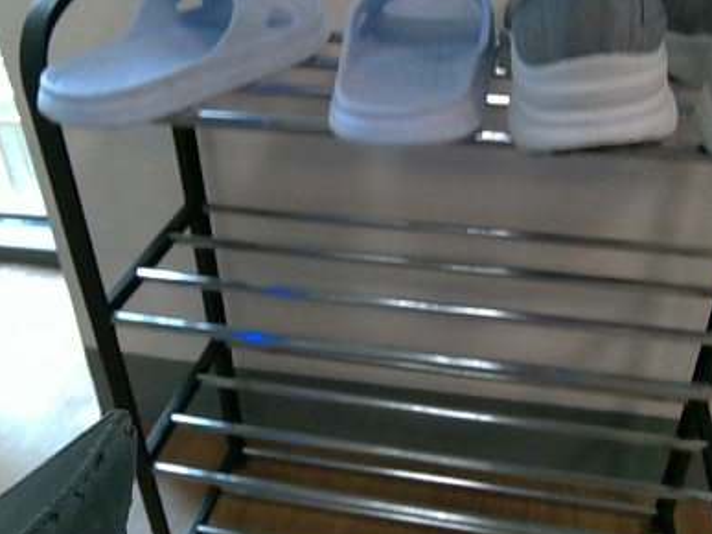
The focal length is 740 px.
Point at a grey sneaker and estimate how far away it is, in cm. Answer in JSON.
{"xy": [585, 15], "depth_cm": 33.2}
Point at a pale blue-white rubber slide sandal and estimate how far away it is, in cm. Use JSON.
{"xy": [184, 37], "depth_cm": 44.9}
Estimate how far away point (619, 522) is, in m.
0.80
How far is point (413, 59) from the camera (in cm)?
41.7
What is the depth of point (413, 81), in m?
0.39
